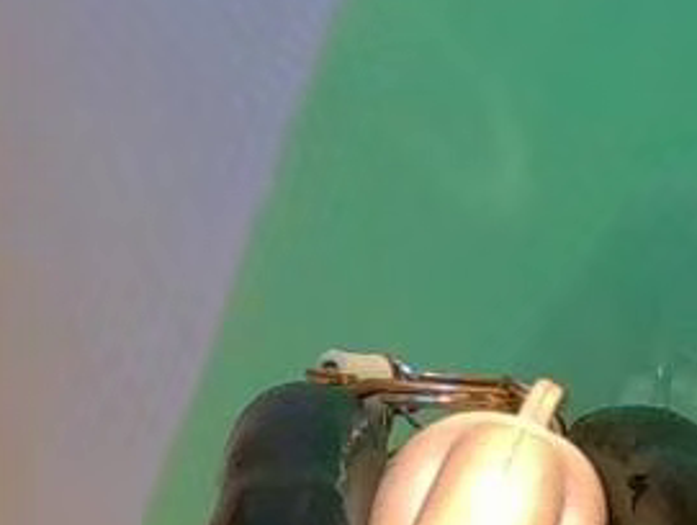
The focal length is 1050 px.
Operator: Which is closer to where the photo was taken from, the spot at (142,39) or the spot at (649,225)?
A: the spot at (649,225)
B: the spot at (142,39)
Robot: A
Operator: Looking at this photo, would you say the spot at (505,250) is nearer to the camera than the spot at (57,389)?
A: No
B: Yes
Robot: B
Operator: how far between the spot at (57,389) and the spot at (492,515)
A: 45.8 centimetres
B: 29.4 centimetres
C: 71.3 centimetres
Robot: B
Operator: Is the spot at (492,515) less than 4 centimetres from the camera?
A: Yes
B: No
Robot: B
